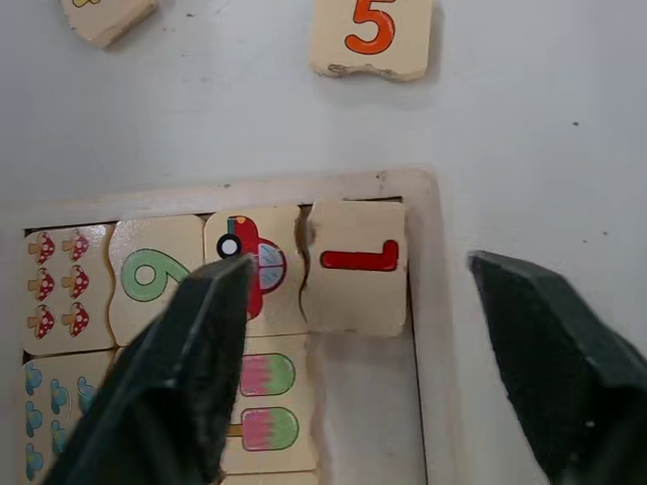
> Give an estimate of the distance between pixel column 622, row 67 and pixel column 461, row 139. Use meters. Return JSON.
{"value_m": 0.051}
> Find the distance between pixel column 590, row 229 and the camera. Use meters. Return JSON.
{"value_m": 0.111}
> Measure the straight-line distance from pixel column 363, row 174 to pixel column 82, row 191. Use meters. Return JSON.
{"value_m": 0.086}
> How far apart, point to point, are pixel column 632, row 60 and pixel column 586, row 186 (meters)? Return JSON.
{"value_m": 0.040}
> Give me the depth of pixel column 363, row 174. Use meters. Return JSON.
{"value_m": 0.116}
